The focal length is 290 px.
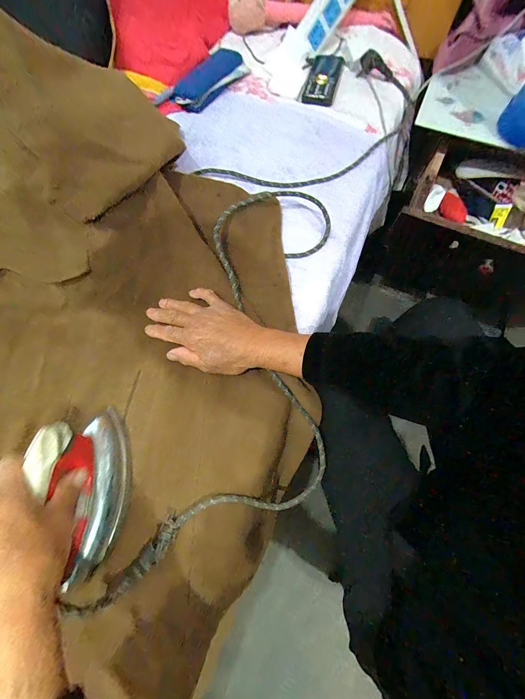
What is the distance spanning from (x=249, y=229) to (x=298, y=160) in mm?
177

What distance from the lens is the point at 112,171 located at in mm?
341

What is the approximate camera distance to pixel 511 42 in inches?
20.72

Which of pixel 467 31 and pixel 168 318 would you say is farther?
pixel 467 31

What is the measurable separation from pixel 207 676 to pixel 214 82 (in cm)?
121.5

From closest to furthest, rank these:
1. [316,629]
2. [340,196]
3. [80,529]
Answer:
1. [80,529]
2. [340,196]
3. [316,629]

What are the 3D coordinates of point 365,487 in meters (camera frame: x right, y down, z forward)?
(0.132, 0.176, 0.374)

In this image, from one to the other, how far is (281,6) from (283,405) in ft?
2.437

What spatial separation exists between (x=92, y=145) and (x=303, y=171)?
31.9 centimetres

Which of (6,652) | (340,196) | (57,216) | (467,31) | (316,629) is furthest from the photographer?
(316,629)

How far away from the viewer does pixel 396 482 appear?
359 millimetres

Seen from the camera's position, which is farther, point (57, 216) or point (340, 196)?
point (340, 196)

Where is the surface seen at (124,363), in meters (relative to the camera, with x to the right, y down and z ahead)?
(-0.182, 0.019, 0.388)

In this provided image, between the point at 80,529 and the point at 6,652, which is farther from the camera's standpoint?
the point at 80,529

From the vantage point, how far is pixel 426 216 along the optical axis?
0.554m

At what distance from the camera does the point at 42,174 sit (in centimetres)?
31.4

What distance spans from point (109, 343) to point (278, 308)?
234 millimetres

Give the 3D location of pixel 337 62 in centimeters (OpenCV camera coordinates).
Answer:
(14.1, -53.8, 55.1)

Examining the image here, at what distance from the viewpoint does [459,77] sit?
56.6 cm

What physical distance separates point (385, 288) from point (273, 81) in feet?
2.107

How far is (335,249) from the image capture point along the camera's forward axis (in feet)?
1.502

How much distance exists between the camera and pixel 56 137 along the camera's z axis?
31.2cm

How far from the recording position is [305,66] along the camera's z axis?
22.20 inches
